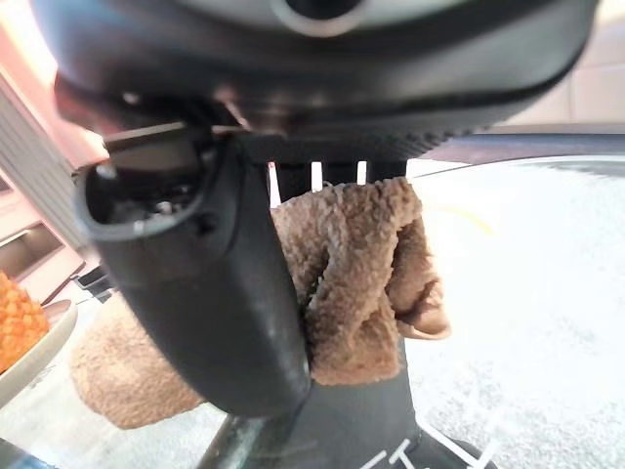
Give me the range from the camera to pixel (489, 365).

18.7 centimetres

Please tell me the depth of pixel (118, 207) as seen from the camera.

6.2 centimetres

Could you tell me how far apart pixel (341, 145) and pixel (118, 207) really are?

5.0 centimetres

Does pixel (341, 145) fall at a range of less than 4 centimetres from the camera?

No

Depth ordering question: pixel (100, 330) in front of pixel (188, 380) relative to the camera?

No

